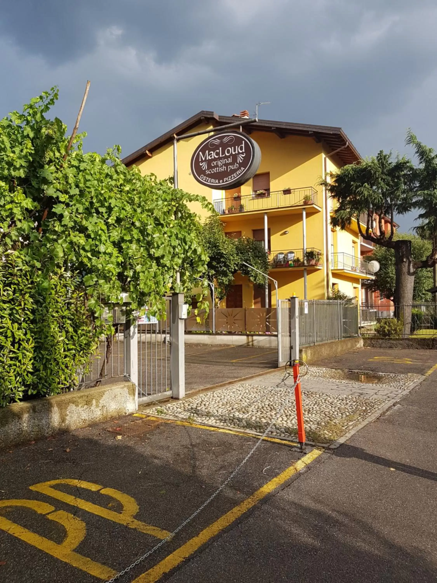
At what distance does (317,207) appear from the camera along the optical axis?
26188 millimetres

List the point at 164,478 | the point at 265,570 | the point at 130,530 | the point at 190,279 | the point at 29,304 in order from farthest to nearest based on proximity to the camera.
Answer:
the point at 190,279, the point at 29,304, the point at 164,478, the point at 130,530, the point at 265,570

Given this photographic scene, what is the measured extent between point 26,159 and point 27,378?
8.89 feet

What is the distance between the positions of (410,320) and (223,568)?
60.6ft

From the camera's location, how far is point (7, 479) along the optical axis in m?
4.29

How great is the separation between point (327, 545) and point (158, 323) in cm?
506

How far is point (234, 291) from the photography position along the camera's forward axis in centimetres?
2803

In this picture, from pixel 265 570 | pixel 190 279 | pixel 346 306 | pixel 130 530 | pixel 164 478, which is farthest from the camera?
pixel 346 306

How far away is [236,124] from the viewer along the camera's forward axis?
9789mm

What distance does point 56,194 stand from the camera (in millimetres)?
5641

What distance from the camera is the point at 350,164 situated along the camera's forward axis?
2706 cm

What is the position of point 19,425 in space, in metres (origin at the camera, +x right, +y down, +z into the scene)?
(-2.31, 1.56, 5.21)

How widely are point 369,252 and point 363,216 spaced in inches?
376

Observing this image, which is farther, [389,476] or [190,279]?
[190,279]

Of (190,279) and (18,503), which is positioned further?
(190,279)

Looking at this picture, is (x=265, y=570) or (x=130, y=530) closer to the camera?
(x=265, y=570)

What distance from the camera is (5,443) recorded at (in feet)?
16.7

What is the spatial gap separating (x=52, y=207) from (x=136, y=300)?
5.61 ft

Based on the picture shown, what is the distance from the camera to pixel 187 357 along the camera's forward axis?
1545 cm

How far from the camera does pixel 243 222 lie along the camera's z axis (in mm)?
28641

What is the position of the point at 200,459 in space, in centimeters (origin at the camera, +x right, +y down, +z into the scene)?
(-19, 180, 482)

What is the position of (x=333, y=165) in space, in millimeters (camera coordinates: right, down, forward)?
(7045, -7749, 27547)

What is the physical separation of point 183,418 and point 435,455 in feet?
10.9
